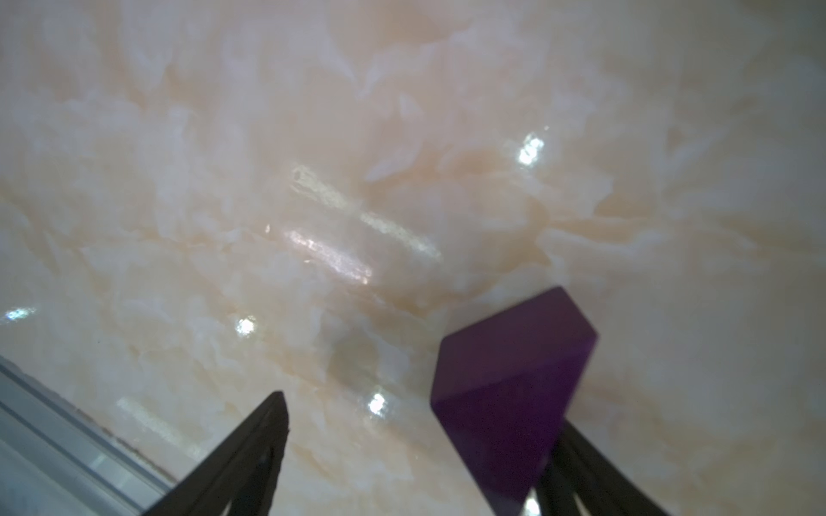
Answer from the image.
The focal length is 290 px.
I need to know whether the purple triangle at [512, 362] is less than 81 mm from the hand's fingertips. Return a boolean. True
